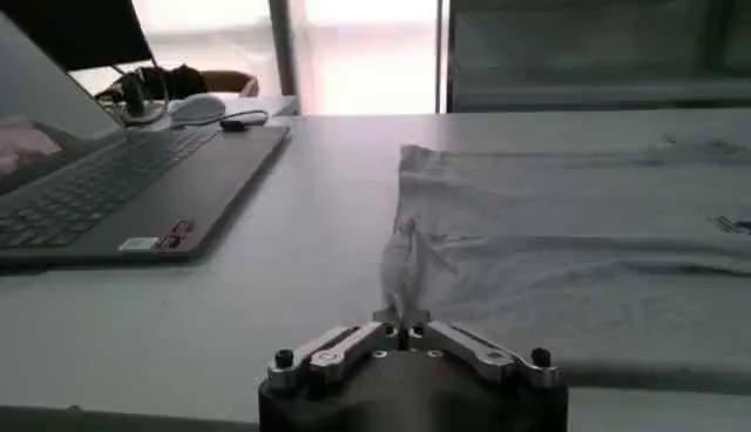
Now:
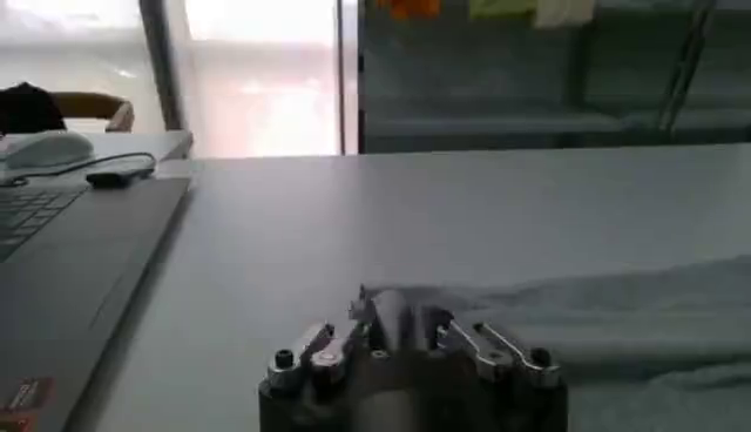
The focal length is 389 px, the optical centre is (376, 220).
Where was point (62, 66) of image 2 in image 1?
[209, 49]
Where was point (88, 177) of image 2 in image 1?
[221, 123]
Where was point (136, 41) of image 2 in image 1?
[264, 27]
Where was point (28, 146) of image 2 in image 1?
[186, 105]
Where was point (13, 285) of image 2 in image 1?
[176, 181]
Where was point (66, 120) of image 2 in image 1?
[210, 92]
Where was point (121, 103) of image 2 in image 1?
[249, 79]
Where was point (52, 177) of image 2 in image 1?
[199, 126]
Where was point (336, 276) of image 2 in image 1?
[382, 191]
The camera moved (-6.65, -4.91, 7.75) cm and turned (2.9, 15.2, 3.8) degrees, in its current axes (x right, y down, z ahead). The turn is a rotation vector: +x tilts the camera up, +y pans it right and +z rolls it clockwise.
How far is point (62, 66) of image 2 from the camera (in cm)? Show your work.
In image 1: (209, 49)
Lens distortion: small
Corrected for the turn = (209, 49) rotated by (-2.9, -15.2, -3.8) degrees = (60, 61)
Disparity in y = 61 - 66 = -5 px, too small to triangulate
Depth by eye ≈ 148.8 cm
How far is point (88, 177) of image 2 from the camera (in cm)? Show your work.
In image 1: (221, 123)
Lens distortion: small
Corrected for the turn = (221, 123) rotated by (-2.9, -15.2, -3.8) degrees = (80, 146)
Disparity in y = 146 - 177 = -31 px
Pixels from centre = 146 - 220 = -74 px
Depth = (focal length × move down - pixels from centre × move ahead) / disparity = (389 × (-4.91) - (-74) × 7.75) / (-31) = (-1909.99 - (-573.5)) / (-31) = -1336.49 / (-31) = 43.1 cm
